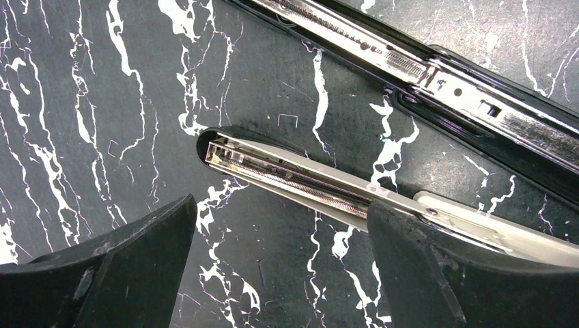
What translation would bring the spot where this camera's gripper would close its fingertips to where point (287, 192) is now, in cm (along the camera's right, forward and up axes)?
(0.5, 2.6, 0.3)

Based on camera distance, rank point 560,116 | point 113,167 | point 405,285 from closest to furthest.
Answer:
point 405,285 → point 560,116 → point 113,167

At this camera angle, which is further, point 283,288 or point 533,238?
point 283,288

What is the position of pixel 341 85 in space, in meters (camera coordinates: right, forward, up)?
(0.034, 0.177, 0.049)

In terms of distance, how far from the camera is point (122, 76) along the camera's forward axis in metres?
0.218

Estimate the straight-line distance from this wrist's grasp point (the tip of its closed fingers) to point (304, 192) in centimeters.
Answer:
2.7

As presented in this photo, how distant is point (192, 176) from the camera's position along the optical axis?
8.81 inches

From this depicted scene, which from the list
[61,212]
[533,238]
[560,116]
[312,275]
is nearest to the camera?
[560,116]

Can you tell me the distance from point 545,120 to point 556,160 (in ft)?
0.062

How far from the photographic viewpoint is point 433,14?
155 millimetres

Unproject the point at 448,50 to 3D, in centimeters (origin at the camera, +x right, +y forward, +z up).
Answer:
(8.9, 15.8, 6.2)

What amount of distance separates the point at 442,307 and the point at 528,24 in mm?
151

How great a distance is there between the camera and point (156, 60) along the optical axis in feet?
0.680

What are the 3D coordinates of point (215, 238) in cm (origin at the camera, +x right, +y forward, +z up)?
(-5.4, 23.3, -5.6)

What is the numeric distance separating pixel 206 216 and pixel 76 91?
0.146 m

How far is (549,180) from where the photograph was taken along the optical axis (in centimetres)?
15.6

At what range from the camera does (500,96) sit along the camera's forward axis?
13.4 centimetres

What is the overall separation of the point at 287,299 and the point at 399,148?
14.2 cm

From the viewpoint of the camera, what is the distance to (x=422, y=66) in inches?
5.56

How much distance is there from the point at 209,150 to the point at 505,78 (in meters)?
0.169

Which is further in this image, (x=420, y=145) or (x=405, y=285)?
(x=420, y=145)

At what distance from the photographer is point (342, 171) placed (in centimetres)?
18.0

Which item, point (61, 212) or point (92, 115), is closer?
point (92, 115)

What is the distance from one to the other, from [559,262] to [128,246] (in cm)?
21.9

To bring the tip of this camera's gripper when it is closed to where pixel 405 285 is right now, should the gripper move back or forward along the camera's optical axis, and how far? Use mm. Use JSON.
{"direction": "back", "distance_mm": 48}

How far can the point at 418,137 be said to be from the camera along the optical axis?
17.3 cm

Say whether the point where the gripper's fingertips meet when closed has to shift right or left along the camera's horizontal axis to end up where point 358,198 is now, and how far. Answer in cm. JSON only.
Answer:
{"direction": "right", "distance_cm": 4.5}
